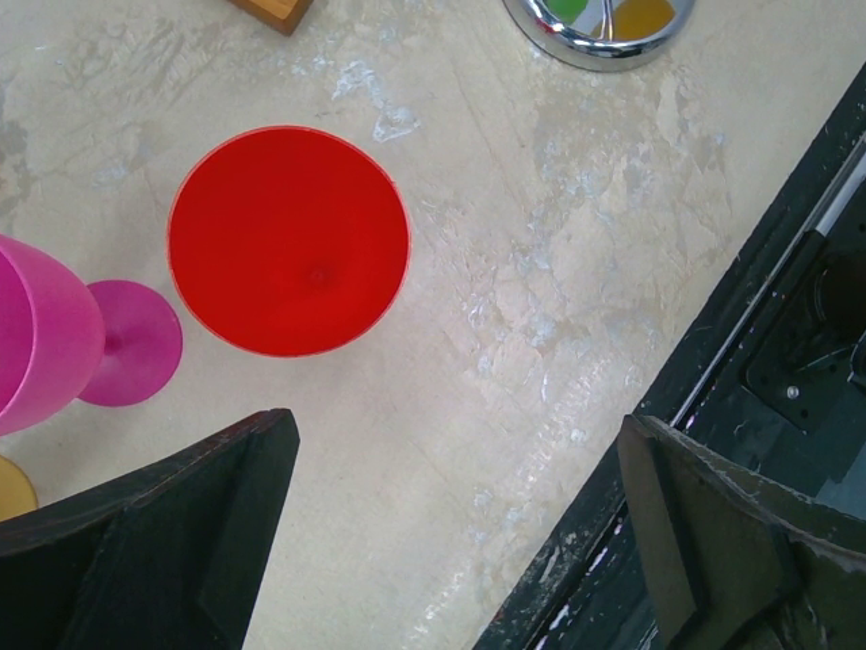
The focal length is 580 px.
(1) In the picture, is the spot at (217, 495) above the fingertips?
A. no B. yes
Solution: A
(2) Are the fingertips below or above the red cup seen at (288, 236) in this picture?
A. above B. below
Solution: B
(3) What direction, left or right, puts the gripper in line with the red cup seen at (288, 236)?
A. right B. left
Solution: B
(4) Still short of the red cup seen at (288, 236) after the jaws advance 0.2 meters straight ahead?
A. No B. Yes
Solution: A
